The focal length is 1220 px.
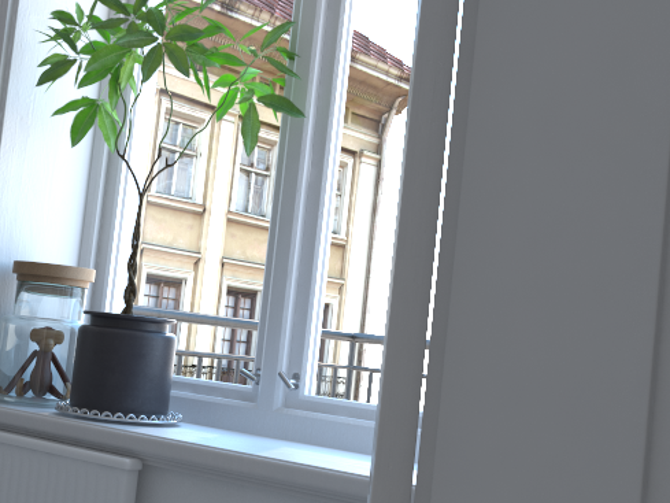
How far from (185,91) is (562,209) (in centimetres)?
209

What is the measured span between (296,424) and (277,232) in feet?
1.43

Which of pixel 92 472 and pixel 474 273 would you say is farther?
pixel 92 472

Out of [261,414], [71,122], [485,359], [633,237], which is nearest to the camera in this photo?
[633,237]

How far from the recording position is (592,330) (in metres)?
1.07

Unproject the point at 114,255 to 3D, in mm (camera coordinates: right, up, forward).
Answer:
(-575, -11, 3143)

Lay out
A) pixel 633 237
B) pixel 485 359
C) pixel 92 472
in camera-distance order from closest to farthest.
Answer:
pixel 633 237 < pixel 485 359 < pixel 92 472

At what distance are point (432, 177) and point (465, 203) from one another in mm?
44

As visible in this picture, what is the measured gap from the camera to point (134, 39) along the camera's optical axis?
103 inches

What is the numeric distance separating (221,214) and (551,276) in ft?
6.27

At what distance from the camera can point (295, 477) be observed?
7.20ft

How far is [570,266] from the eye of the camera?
1.09m

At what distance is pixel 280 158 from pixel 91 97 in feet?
1.70

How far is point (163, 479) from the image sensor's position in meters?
2.46

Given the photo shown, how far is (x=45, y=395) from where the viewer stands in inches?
110

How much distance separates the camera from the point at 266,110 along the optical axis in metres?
2.76

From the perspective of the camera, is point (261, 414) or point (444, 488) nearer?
point (444, 488)

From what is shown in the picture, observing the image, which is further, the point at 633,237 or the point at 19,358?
the point at 19,358

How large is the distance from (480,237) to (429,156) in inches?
3.8

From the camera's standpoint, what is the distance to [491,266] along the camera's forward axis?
114 cm

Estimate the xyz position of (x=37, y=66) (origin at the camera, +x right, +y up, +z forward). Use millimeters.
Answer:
(-694, 432, 2807)

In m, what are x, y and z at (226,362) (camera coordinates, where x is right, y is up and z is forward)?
(-0.26, -0.26, 2.88)

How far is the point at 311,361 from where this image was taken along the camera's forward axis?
2728mm
